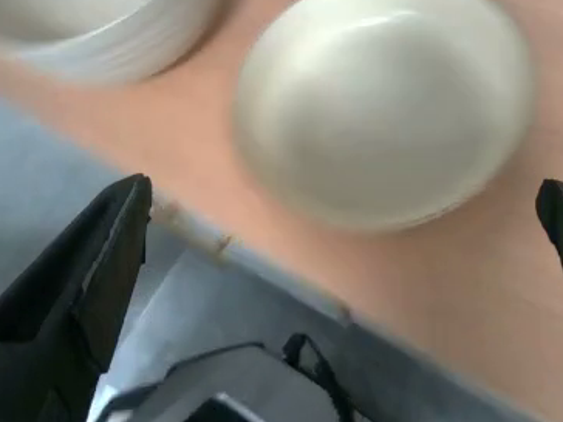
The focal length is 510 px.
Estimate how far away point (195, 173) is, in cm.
28.6
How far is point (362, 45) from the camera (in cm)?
29.5
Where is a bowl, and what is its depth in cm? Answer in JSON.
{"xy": [382, 99], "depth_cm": 28.1}
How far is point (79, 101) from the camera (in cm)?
32.7
